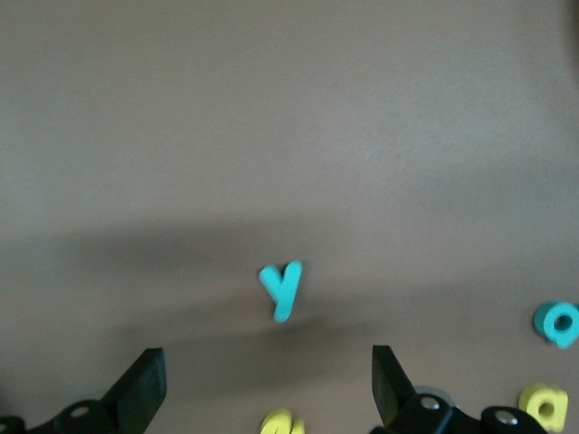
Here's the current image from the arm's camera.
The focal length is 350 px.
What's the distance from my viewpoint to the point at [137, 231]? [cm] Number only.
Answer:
20.8
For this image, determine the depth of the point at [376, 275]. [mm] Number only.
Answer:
214
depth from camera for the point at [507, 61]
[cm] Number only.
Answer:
20.6
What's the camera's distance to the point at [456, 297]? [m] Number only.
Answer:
0.216
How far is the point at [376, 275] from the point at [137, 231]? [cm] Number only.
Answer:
14.7
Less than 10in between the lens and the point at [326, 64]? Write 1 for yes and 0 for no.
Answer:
1
